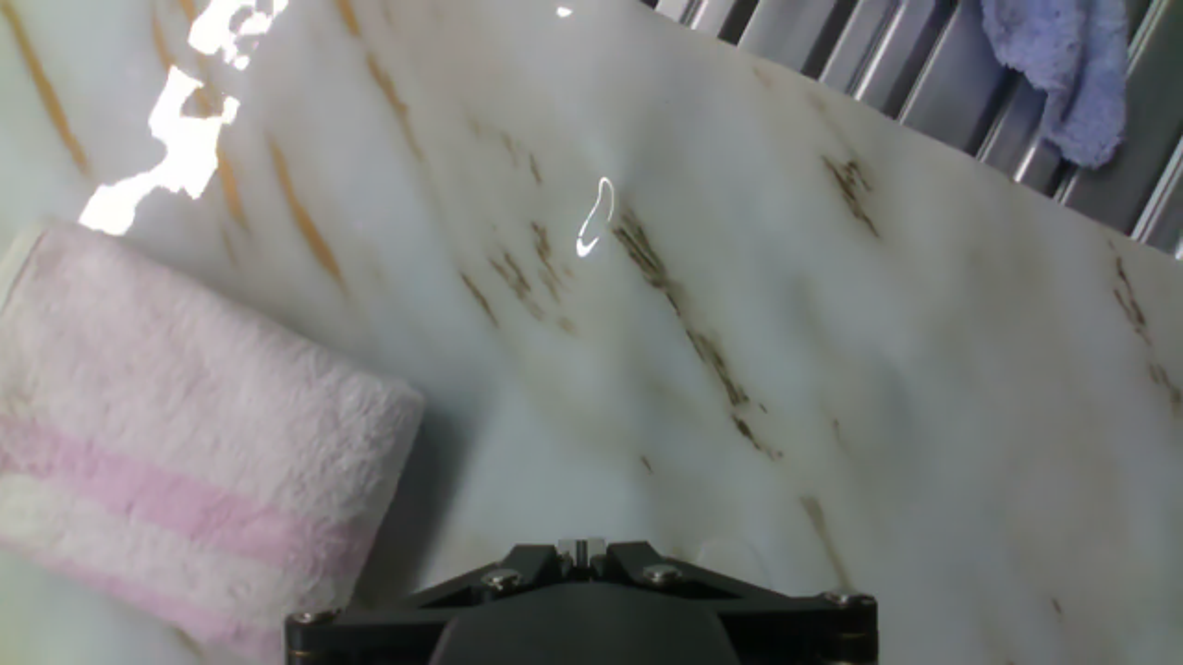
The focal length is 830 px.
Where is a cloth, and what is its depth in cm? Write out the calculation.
Location: (207, 444)
Opposite edges: (99, 588), (235, 305)
Size in the image = sqrt((235 - 99)**2 + (588 - 305)**2) = 314 px
True size ~ 11.8 cm
Distance = focal length * true size / size in the image = 830 * 11.8 / 314 = 31.2 cm
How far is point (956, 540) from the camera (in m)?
0.370
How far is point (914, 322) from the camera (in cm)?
36.9
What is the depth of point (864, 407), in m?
0.370
